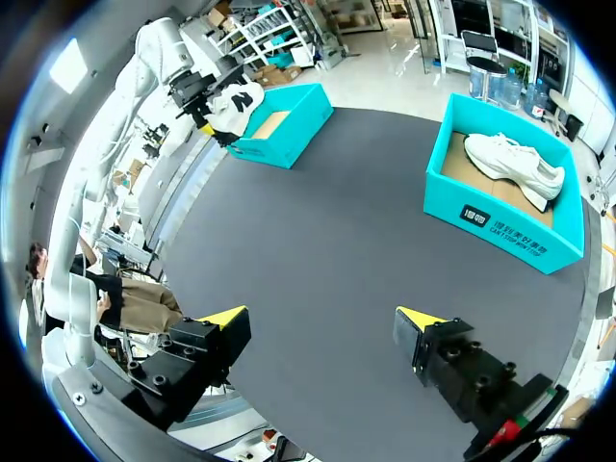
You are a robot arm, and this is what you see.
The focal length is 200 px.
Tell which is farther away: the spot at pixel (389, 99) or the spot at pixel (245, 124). The spot at pixel (389, 99)
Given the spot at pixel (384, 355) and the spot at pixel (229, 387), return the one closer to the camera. The spot at pixel (384, 355)
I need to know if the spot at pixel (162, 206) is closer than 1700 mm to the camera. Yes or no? Yes
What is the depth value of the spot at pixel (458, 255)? 349 mm
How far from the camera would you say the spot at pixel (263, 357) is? 430 mm
